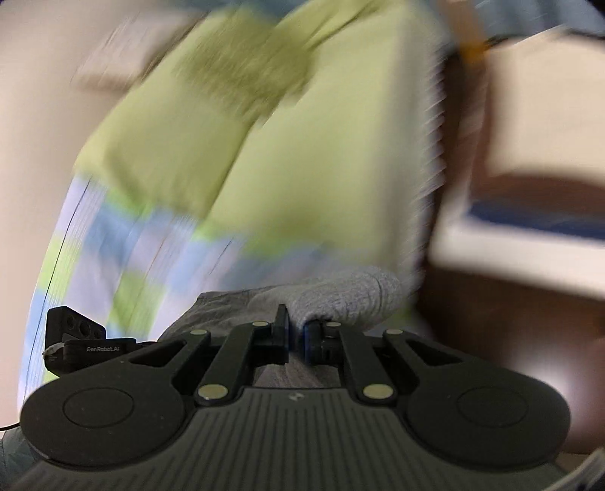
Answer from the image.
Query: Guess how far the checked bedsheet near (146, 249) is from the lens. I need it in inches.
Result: In camera coordinates, the checked bedsheet near (146, 249) has a depth of 30 inches.
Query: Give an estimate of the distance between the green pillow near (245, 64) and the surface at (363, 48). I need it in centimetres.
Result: In the real scene, the green pillow near (245, 64) and the surface at (363, 48) are separated by 36 centimetres, point to point.
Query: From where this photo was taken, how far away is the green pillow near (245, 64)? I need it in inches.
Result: The green pillow near (245, 64) lies at roughly 29 inches from the camera.
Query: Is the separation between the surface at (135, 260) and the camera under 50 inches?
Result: yep
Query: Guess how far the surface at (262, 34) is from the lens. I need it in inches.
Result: The camera sees the surface at (262, 34) at a depth of 31 inches.
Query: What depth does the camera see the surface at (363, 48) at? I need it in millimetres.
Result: In this image, the depth of the surface at (363, 48) is roughly 690 millimetres.
